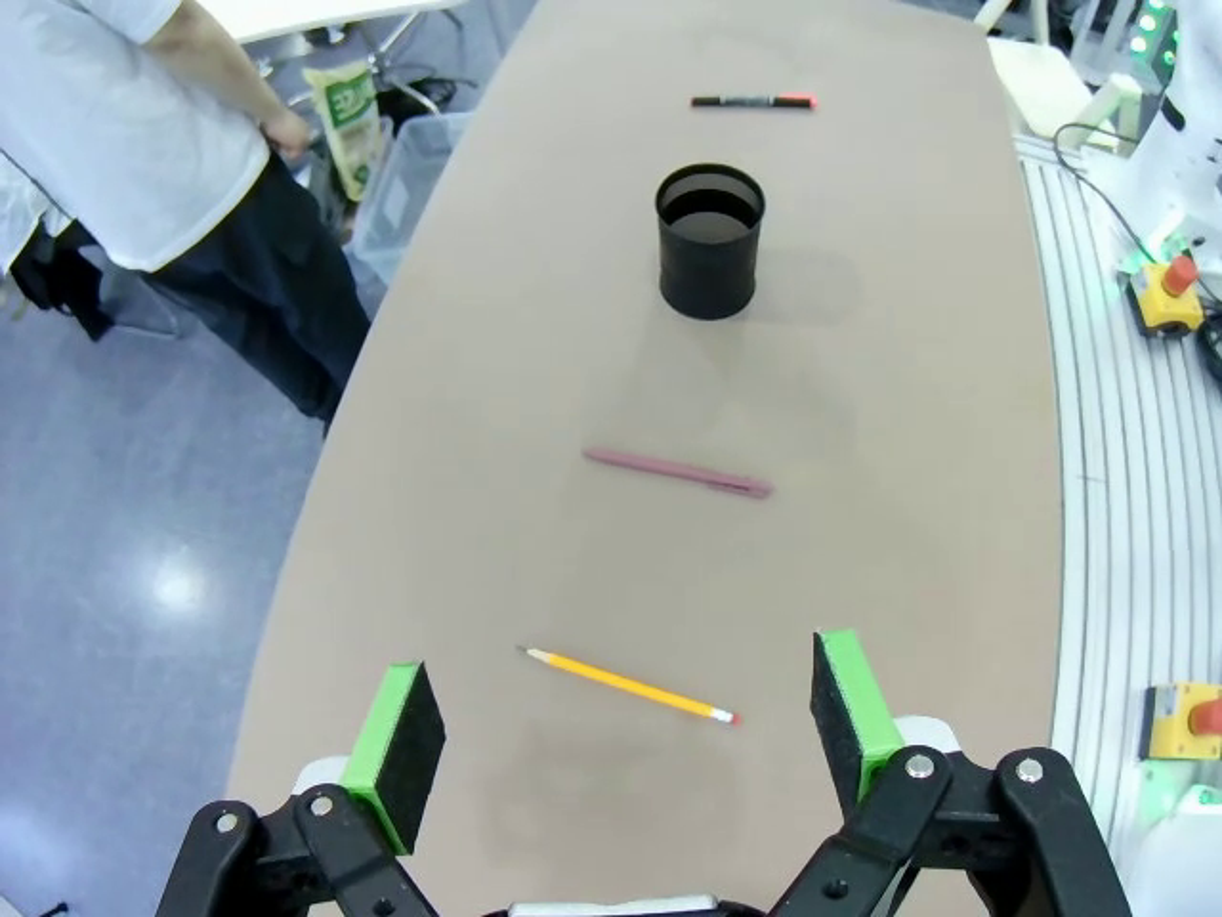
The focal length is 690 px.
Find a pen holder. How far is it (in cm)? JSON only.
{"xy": [711, 205], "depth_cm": 52.5}
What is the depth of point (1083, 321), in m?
0.68
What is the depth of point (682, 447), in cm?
52.2
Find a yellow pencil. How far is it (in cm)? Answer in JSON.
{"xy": [558, 660], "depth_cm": 46.7}
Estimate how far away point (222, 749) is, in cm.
137.2
